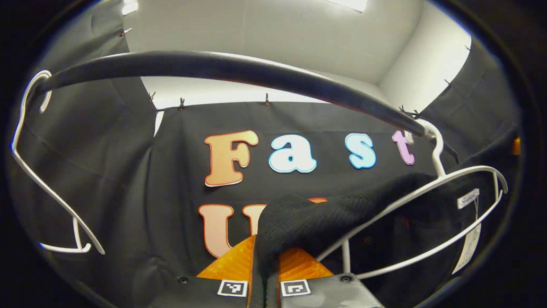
Distance from the round dark rail @ column 224, row 68 to pixel column 182, row 236 in cm? Just the number.
87
Work out how far the round dark rail @ column 224, row 68 is from the camera's viewpoint. Measure in cm. Just the number.
6
From where this photo was taken, how far away is pixel column 287, row 84 in cm? Just the number.
8
Quick check: how far is pixel column 287, row 84 from pixel column 198, row 126 in cm? Just the number.
98
which is deeper pixel column 358, row 115 or pixel column 333, row 176
pixel column 358, row 115
Looking at this photo, what's the depth of pixel column 266, row 40 in cm? Just the number.
154
Is the separation between pixel column 198, row 126 and the camera under 40 cm? (yes/no)
no
Compare the depth of pixel column 182, row 236 and pixel column 389, row 134; which is closer to the camera?
pixel column 182, row 236
